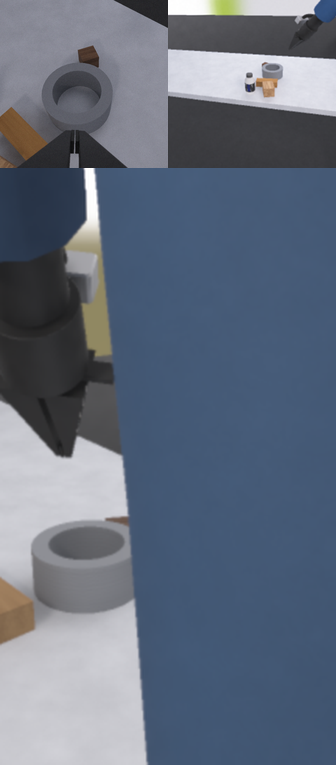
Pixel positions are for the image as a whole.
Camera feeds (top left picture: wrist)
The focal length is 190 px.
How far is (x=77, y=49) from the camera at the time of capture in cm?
40.8

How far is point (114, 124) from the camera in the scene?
31.7 cm

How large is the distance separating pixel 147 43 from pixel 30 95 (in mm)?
258

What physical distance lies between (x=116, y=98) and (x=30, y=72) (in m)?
0.175

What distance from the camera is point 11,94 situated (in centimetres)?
35.7

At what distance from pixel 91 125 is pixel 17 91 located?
0.534ft

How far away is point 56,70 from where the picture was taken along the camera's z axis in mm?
321

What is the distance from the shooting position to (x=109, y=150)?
0.294m

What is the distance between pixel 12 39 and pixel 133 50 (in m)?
0.269

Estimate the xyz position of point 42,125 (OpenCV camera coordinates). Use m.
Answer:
(-0.069, 0.069, 0.321)

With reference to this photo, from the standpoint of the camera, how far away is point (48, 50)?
41.1cm

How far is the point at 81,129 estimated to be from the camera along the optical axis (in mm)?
287

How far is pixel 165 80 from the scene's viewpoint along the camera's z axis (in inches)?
14.05

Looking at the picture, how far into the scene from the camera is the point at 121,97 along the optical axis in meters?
0.343

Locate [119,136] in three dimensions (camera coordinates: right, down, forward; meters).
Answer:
(0.055, 0.082, 0.306)

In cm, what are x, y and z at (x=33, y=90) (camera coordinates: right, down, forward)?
(-9.5, 1.2, 35.9)
